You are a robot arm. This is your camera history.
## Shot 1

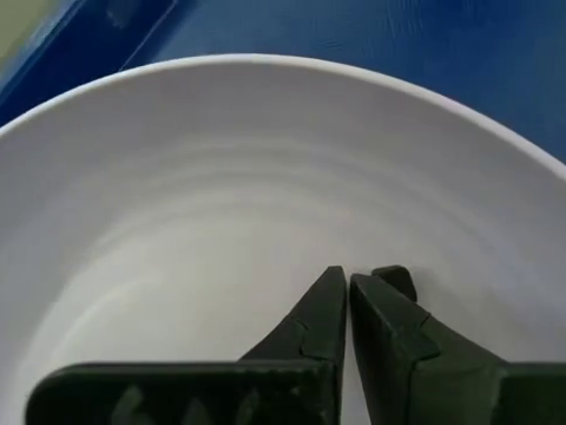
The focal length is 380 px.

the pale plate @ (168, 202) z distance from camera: 13.0 centimetres
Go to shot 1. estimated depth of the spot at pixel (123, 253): 13.6 centimetres
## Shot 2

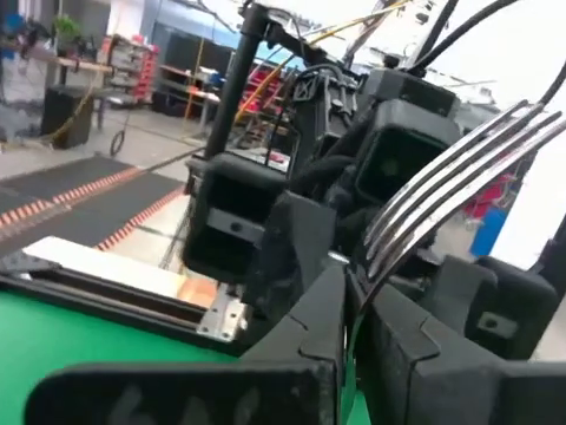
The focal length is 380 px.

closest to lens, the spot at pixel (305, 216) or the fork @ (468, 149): the fork @ (468, 149)
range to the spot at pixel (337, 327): 6.8 centimetres
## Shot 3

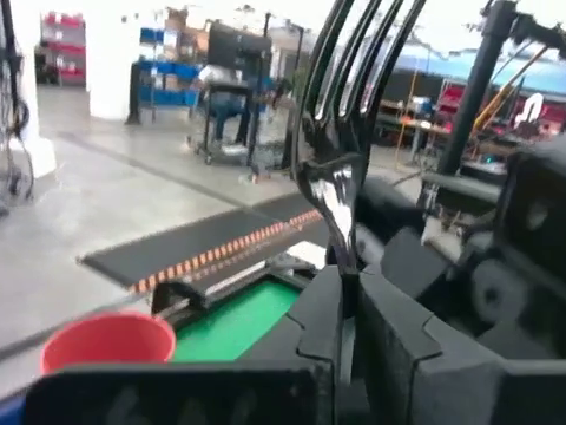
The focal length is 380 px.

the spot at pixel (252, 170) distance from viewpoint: 420.4 centimetres
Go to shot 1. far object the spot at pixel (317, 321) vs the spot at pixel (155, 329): the spot at pixel (155, 329)
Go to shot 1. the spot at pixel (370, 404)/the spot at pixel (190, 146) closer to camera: the spot at pixel (370, 404)
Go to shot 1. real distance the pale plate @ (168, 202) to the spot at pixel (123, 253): 2.5 centimetres
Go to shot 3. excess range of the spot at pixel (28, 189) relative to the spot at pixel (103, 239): 45.8 centimetres
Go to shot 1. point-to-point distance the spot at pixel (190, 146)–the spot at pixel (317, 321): 7.1 centimetres
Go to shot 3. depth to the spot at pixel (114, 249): 226.5 centimetres
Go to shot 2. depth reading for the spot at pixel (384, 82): 23.0 centimetres
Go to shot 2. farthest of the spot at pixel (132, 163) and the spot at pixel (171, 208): the spot at pixel (132, 163)
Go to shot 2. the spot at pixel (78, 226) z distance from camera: 242.2 centimetres
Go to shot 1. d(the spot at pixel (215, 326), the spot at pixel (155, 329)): 2.2 centimetres
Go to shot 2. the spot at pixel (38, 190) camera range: 272.1 centimetres
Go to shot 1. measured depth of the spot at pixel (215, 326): 12.6 centimetres
